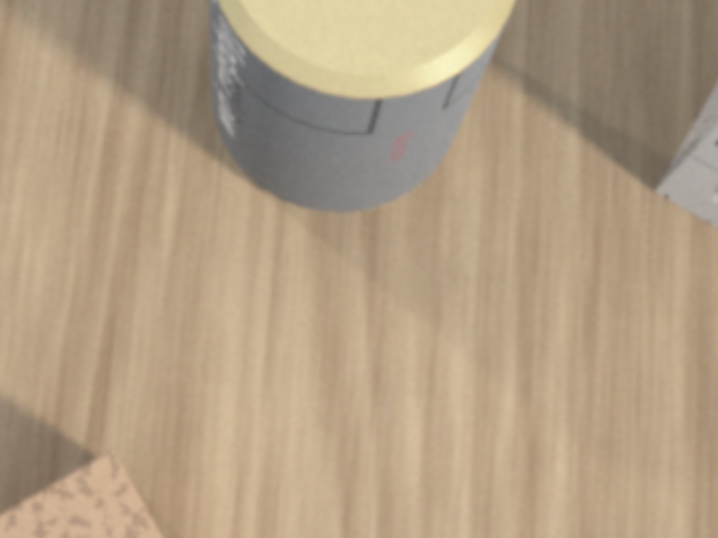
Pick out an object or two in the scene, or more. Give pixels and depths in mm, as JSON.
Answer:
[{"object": "can", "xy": [354, 3], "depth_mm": 371}]

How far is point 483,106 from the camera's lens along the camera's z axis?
1.589 feet

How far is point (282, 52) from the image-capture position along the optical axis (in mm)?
367

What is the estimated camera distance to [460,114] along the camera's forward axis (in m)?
0.428

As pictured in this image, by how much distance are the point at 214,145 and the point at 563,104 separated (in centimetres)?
10.5

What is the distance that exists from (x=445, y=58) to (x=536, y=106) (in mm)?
120

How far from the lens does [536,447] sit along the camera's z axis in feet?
1.517

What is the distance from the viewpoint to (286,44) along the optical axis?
367mm

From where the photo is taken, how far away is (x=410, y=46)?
0.369m

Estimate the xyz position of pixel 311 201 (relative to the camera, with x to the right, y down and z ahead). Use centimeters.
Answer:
(-1.3, -1.9, 45.9)

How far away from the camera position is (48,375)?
0.456 m

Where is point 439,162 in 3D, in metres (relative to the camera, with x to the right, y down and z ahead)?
(0.023, -0.031, 0.471)

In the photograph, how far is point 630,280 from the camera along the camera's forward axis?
0.476 meters
